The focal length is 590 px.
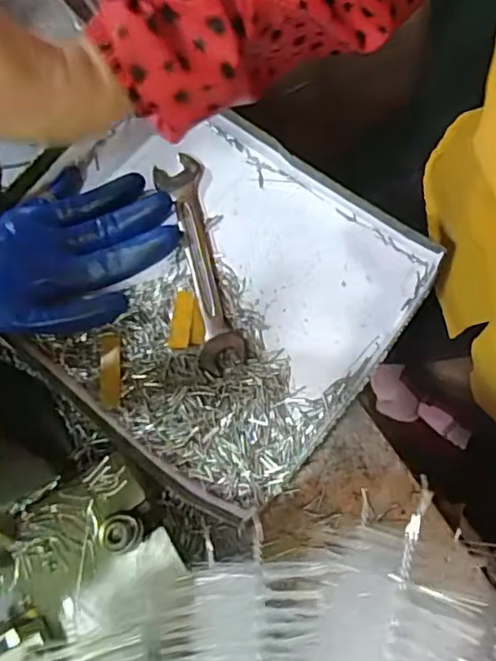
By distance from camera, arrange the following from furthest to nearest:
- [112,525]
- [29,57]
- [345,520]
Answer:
[345,520] > [112,525] > [29,57]

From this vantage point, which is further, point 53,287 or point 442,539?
point 53,287

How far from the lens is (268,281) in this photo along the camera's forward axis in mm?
444

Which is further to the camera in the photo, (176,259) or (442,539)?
(176,259)

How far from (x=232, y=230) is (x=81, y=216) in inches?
4.38

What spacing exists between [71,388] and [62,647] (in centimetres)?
16.6

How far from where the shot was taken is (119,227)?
462 millimetres

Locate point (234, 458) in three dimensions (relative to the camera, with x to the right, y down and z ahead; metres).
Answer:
(-0.006, 0.087, 0.411)

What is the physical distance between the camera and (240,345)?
16.95 inches

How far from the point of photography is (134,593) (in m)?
0.346

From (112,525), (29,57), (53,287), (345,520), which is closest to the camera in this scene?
(29,57)

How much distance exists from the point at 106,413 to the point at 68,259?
11.5 centimetres

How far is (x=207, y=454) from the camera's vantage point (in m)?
0.412

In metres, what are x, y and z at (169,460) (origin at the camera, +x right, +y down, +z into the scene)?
(-0.050, 0.088, 0.414)

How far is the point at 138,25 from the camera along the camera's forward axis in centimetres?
27.3

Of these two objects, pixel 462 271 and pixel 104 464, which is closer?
pixel 104 464

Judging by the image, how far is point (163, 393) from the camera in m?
0.430

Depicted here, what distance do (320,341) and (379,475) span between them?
4.01 inches

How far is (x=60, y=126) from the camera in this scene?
286 millimetres

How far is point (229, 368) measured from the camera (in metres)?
0.428

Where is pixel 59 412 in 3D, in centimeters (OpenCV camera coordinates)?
(-13.0, 5.8, 44.7)

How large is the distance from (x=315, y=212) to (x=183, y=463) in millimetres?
210

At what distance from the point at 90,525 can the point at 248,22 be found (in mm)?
291
